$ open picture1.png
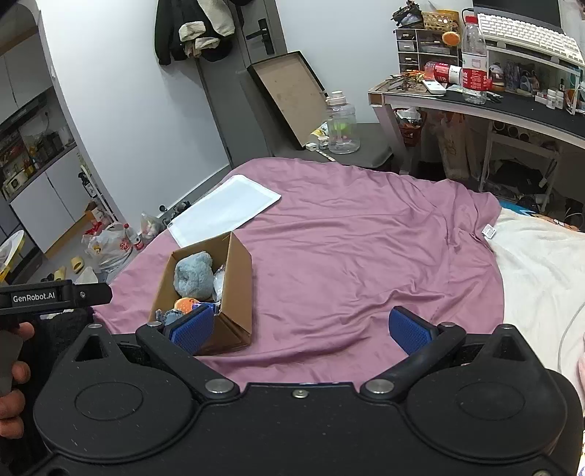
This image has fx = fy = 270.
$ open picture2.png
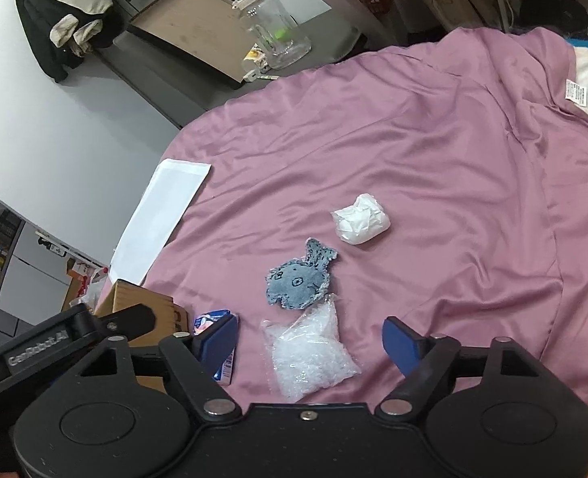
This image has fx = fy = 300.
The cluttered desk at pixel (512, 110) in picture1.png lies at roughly 44 cm from the camera.
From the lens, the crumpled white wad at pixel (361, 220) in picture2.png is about 24 cm away.
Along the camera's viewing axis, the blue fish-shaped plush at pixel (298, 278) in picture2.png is 25 cm out.
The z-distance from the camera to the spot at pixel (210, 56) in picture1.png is 124 cm.
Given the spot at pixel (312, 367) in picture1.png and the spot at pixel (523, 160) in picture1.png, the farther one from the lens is the spot at pixel (523, 160) in picture1.png.
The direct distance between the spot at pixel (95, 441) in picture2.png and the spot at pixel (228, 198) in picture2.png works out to 39 cm.
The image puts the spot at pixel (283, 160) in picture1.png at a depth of 90 cm.
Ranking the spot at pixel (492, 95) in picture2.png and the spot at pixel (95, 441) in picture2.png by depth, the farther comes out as the spot at pixel (492, 95) in picture2.png.
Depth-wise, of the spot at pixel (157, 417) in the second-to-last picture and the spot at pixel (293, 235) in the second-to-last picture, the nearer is the spot at pixel (157, 417) in the second-to-last picture.
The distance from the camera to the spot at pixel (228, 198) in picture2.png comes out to 41 cm.
